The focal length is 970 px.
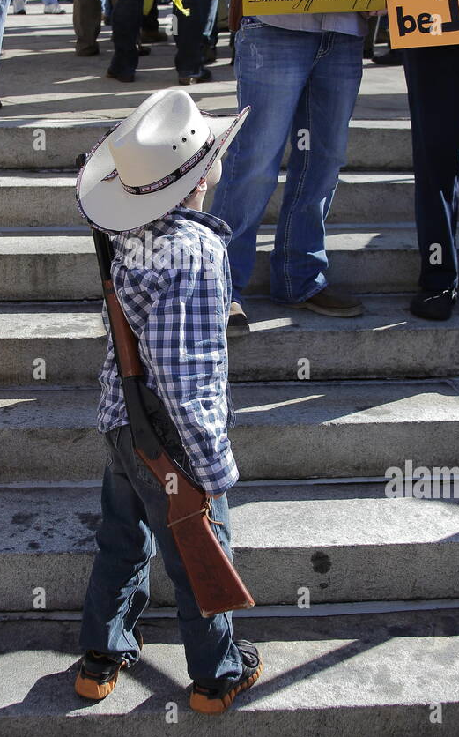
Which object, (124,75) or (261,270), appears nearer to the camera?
(261,270)

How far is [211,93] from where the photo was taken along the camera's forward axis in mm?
5985

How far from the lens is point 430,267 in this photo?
4004 millimetres

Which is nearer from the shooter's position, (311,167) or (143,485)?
(143,485)

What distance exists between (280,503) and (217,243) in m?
1.24

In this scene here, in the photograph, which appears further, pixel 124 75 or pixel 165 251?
pixel 124 75

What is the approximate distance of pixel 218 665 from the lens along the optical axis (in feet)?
8.84

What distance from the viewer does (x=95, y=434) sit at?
341 cm

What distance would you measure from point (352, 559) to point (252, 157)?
60.5 inches

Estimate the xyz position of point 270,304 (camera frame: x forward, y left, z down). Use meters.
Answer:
(4.09, -0.17, -0.27)

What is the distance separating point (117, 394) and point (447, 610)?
1.40 meters

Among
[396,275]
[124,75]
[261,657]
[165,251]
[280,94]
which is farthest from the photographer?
[124,75]

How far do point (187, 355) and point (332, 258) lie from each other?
80.4 inches

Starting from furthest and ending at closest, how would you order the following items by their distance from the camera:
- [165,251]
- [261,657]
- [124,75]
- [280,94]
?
[124,75]
[280,94]
[261,657]
[165,251]

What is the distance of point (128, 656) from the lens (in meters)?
2.86

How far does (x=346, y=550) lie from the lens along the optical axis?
316cm

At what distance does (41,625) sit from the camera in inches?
121

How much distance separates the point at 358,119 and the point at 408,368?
5.94 feet

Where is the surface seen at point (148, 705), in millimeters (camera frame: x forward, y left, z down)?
(2764, 228, 935)

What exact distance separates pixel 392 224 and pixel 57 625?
2.57 meters

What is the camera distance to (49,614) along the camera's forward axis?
3.13 metres

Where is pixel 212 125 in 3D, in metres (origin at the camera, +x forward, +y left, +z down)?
(2.56, 0.04, -0.65)

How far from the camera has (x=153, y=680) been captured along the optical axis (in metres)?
2.86
